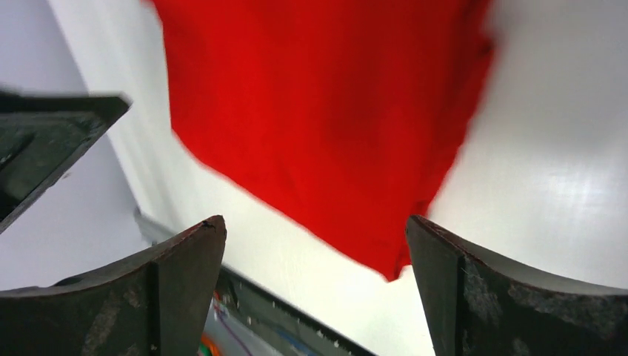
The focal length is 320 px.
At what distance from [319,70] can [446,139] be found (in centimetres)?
9.6

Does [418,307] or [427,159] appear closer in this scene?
[427,159]

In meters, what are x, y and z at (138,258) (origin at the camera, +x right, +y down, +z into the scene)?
(-0.052, 0.022, 0.093)

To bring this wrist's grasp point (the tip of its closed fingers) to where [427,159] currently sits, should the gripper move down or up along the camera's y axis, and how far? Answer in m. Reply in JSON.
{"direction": "up", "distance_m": 0.032}

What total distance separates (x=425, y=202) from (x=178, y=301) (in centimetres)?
16.6

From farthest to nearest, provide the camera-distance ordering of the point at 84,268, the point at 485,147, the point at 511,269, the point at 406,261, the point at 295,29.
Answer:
the point at 84,268, the point at 406,261, the point at 295,29, the point at 485,147, the point at 511,269

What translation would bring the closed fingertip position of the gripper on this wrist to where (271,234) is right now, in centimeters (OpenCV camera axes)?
(-5.4, 4.5, 23.2)

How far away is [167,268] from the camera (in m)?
0.09

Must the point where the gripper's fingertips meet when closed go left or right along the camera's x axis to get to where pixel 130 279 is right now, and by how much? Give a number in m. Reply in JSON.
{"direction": "left", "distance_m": 0.044}

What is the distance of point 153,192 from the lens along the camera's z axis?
60.7 centimetres

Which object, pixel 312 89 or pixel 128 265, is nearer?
pixel 128 265

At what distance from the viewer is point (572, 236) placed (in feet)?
0.56

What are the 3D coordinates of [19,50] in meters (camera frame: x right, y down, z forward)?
(-0.538, -0.238, 0.574)

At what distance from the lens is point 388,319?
0.30 metres

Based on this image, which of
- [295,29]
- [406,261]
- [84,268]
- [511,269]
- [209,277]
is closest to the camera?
[511,269]

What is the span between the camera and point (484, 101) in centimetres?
17.1

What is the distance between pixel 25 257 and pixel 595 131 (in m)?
0.89

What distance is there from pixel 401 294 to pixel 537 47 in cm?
21.0

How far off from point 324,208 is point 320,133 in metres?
0.07

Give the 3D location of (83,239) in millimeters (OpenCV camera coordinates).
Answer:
(-527, 129, 715)

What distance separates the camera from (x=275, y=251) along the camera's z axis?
0.39m

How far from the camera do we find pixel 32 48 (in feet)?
1.92

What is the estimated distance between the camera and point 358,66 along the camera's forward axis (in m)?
0.20

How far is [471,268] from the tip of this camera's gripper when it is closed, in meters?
0.08

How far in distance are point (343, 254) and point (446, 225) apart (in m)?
0.11

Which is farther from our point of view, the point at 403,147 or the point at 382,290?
the point at 382,290

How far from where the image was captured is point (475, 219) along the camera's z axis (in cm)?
20.3
